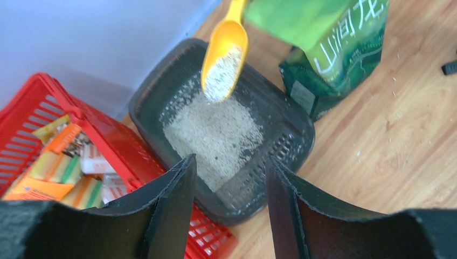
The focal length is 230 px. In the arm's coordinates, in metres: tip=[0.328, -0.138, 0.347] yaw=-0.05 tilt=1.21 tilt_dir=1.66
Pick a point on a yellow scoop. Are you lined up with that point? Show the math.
Yellow scoop: at (229, 36)
Where the gripper would land if lowered vertically: (288, 188)
Error right in the image ≈ -0.053 m
Error up in the image ≈ 0.210 m
Image right, in the arm's axes = (cos(yaw), sin(yaw)) = (cos(-0.05), sin(-0.05)) = (0.999, -0.050)
Image up, in the arm's axes = (-sin(yaw), cos(yaw)) = (0.050, 0.999)
Move = error right × image right + error up × image up = -0.053 × (0.999, -0.050) + 0.210 × (0.050, 0.999) = (-0.042, 0.212) m
Target = tip + move = (0.328, -0.138) + (-0.042, 0.212) = (0.286, 0.074) m
Length of the move = √((-0.042)² + 0.212²) = 0.216 m
Lined up (within 0.02 m)? 0.216 ≥ 0.02, so no
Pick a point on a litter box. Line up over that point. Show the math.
Litter box: at (270, 115)
Where the gripper would land if lowered vertically: (288, 188)
Error right in the image ≈ -0.028 m
Error up in the image ≈ 0.151 m
Image right, in the arm's axes = (cos(yaw), sin(yaw)) = (cos(-0.05), sin(-0.05)) = (0.999, -0.050)
Image up, in the arm's axes = (-sin(yaw), cos(yaw)) = (0.050, 0.999)
Move = error right × image right + error up × image up = -0.028 × (0.999, -0.050) + 0.151 × (0.050, 0.999) = (-0.020, 0.152) m
Target = tip + move = (0.328, -0.138) + (-0.020, 0.152) = (0.308, 0.014) m
Length of the move = √((-0.020)² + 0.152²) = 0.153 m
Already lined up (within 0.02 m)? 0.153 ≥ 0.02, so no
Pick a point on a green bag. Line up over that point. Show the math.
Green bag: at (333, 28)
Where the gripper would land if lowered vertically: (288, 188)
Error right in the image ≈ 0.090 m
Error up in the image ≈ 0.186 m
Image right, in the arm's axes = (cos(yaw), sin(yaw)) = (cos(-0.05), sin(-0.05)) = (0.999, -0.050)
Image up, in the arm's axes = (-sin(yaw), cos(yaw)) = (0.050, 0.999)
Move = error right × image right + error up × image up = 0.090 × (0.999, -0.050) + 0.186 × (0.050, 0.999) = (0.099, 0.181) m
Target = tip + move = (0.328, -0.138) + (0.099, 0.181) = (0.427, 0.043) m
Length of the move = √(0.099² + 0.181²) = 0.206 m
Already lined up (within 0.02 m)? 0.206 ≥ 0.02, so no
